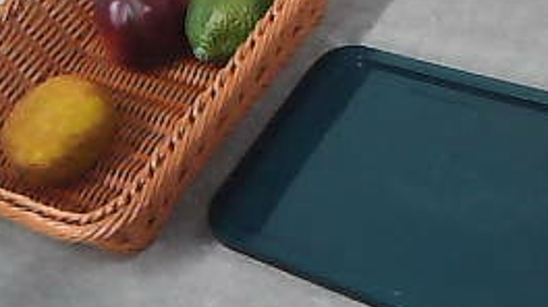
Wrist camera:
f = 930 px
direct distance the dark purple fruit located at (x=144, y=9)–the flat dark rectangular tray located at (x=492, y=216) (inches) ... 9.7
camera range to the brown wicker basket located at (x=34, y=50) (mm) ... 621
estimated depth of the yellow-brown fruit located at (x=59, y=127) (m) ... 0.536
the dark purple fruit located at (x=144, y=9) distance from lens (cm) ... 56.9
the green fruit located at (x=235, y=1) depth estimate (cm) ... 55.8
